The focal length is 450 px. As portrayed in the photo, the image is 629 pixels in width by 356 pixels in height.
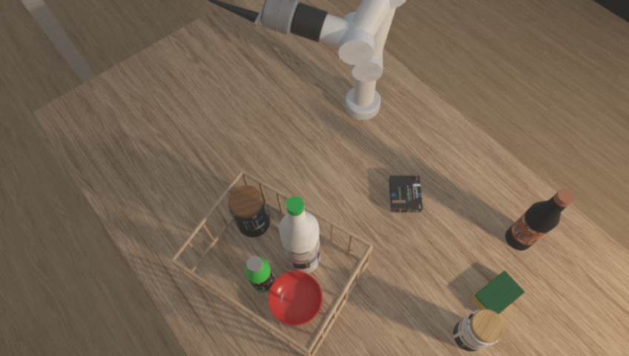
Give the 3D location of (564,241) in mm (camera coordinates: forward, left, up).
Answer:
(1022, -568, -144)

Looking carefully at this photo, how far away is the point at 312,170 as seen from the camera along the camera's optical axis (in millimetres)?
1123

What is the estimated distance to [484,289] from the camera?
0.945 metres

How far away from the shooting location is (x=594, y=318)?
94.4cm

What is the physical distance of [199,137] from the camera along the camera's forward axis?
3.857ft

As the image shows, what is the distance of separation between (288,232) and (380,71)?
0.442 metres

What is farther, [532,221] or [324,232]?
[324,232]

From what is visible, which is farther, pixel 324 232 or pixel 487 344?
pixel 324 232

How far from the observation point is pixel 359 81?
1081 mm

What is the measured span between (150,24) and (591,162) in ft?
7.226

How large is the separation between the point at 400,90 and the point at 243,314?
0.708 metres

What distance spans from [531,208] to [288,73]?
0.720 meters

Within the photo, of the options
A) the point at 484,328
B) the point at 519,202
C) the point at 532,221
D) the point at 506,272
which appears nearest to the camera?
the point at 484,328

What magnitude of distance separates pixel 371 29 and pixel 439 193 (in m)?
0.435

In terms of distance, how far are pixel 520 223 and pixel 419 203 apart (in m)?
0.216

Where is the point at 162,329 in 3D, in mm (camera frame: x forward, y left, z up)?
(1640, 554, -554)

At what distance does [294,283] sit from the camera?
3.239 ft

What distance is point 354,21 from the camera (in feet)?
2.860

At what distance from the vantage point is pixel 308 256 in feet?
2.961

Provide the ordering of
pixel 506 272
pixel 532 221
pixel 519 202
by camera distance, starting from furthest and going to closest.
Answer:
pixel 519 202 > pixel 506 272 > pixel 532 221

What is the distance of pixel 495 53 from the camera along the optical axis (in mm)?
2191

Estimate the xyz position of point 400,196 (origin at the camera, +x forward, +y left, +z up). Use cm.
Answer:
(105.3, -20.1, -4.3)

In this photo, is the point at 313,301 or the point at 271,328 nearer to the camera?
the point at 271,328
